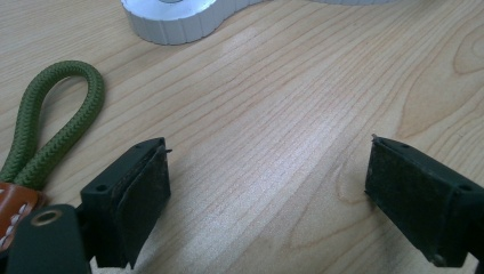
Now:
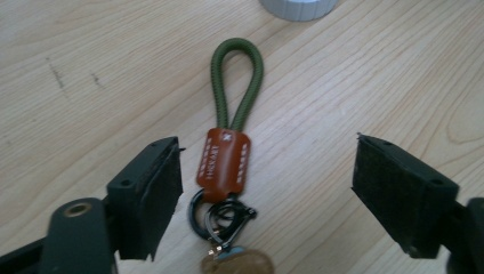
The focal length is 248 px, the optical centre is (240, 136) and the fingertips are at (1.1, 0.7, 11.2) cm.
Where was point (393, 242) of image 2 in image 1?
out of view
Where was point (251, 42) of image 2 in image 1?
[94, 67]
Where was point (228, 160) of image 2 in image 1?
out of view
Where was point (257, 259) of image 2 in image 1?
out of view
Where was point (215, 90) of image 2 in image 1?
[17, 125]
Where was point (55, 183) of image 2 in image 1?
out of view
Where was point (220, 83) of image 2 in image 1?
[30, 117]
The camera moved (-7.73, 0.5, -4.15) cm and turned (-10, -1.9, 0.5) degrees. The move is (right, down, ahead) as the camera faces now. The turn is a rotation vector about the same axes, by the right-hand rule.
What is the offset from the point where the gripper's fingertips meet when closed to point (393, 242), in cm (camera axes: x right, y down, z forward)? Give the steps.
Match in image 1: out of view, so can't triangulate
Estimated depth ≈ 12.3 cm
Right of the camera = (x - centre x) * depth / focal length = (393 - 240) * 12.3 / 248 = 7.6 cm
Down from the camera = (y - centre y) * depth / focal length = (242 - 136) * 12.3 / 248 = 5.3 cm
From the fingertips = (right, down, depth) - fingertips = (7.6, 5.3, 12.3) - (1.1, 0.7, 11.2) = (6.5, 4.6, 1.1) cm
Between the fingers? no
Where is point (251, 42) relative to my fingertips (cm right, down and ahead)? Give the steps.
Match in image 1: (94, 67)
Lens distortion: small
Without the rotation = (94, 67) rotated by (10, 1.9, -0.5) degrees = (95, 21)
Parallax in x = 95 - 251 = -156 px
Pixels from centre = 95 - 240 = -145 px
Depth = (focal length * move right - pixels from centre * move ahead) / parallax = (248 * (-7.73) - (-145) * (-4.15)) / (-156) = (-1917.04 - 601.75) / (-156) = -2518.79 / (-156) = 16.1 cm
Right of the camera = (x - centre x) * depth / focal length = (251 - 240) * 16.1 / 248 = 0.7 cm
Down from the camera = (y - centre y) * depth / focal length = (42 - 136) * 16.1 / 248 = -6.1 cm
From the fingertips = (right, down, depth) - fingertips = (0.7, -6.1, 16.1) - (1.1, 0.7, 11.2) = (-0.4, -6.8, 4.9) cm
Between the fingers? no
